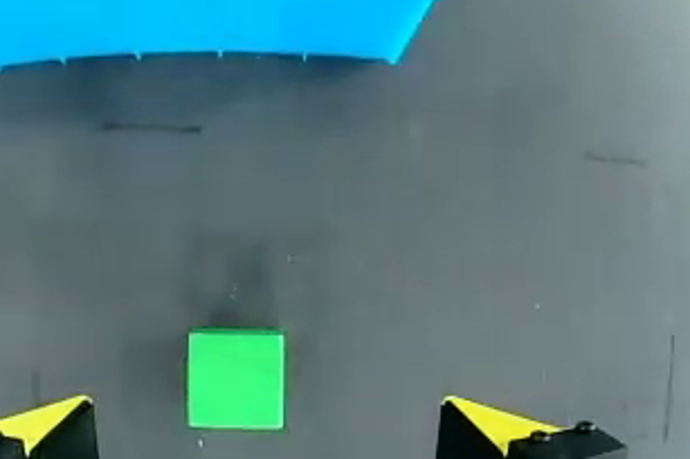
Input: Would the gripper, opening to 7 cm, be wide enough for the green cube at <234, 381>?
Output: Yes.
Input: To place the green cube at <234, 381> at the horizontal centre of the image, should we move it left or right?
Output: Right.
